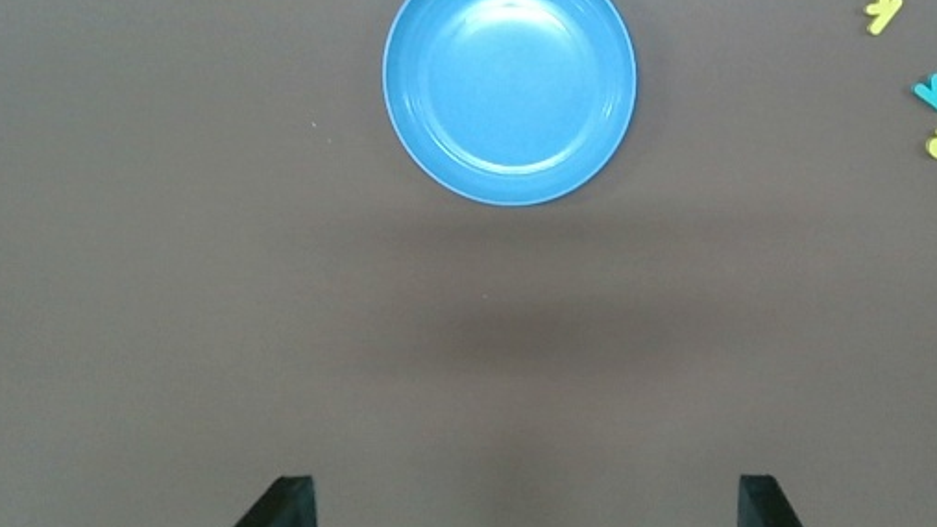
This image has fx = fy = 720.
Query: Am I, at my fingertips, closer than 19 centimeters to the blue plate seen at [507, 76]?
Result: no
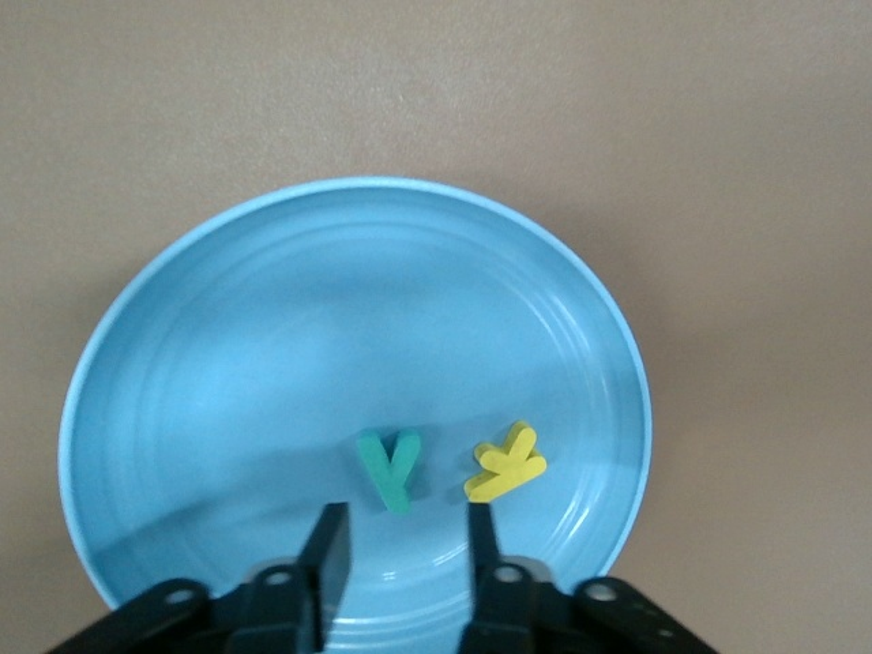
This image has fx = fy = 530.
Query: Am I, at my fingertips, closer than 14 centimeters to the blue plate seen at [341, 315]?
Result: yes
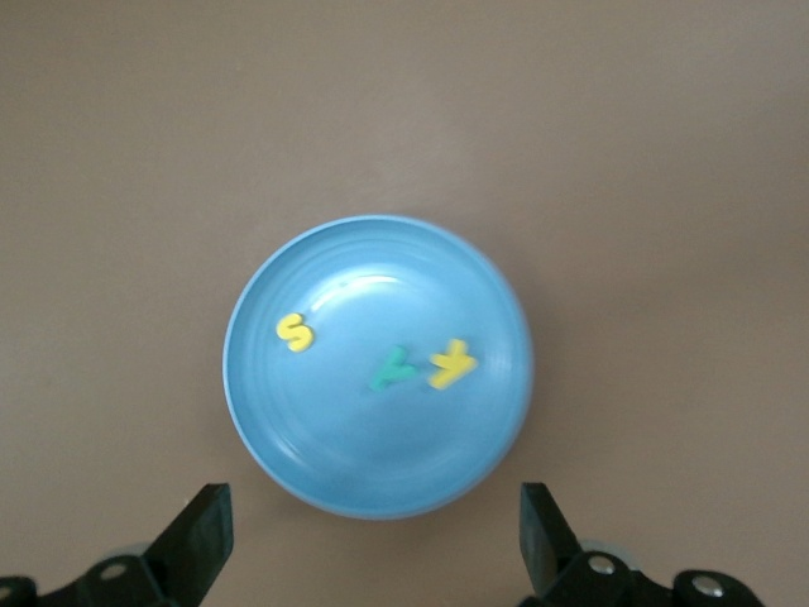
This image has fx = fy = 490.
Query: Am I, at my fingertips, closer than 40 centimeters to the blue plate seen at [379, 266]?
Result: yes
